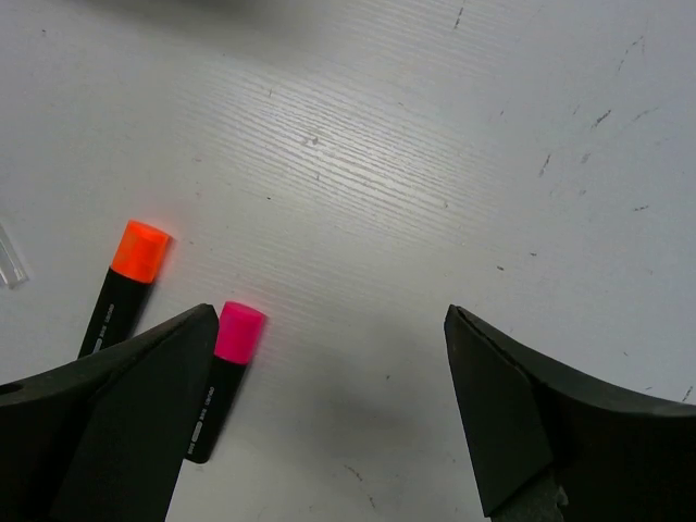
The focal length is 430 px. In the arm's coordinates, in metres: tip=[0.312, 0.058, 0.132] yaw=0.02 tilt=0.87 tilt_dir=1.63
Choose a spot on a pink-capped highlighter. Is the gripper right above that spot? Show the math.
Pink-capped highlighter: pixel (223, 375)
Spot straight below the gripper: (347, 289)
Gap right in the picture ≈ -0.075 m
Gap up in the picture ≈ -0.053 m
Picture right, in the arm's axes = (cos(yaw), sin(yaw)) = (cos(0.02), sin(0.02)) = (1.000, 0.020)
Picture up, in the arm's axes = (-sin(yaw), cos(yaw)) = (-0.020, 1.000)
Move = gap right × picture right + gap up × picture up = -0.075 × (1.000, 0.020) + (-0.053) × (-0.020, 1.000) = (-0.074, -0.054) m
Target = tip + move = (0.312, 0.058) + (-0.074, -0.054) = (0.238, 0.004) m
Length of the move = √((-0.074)² + (-0.054)²) = 0.092 m
Lined up (within 0.02 m)? 0.092 ≥ 0.02, so no
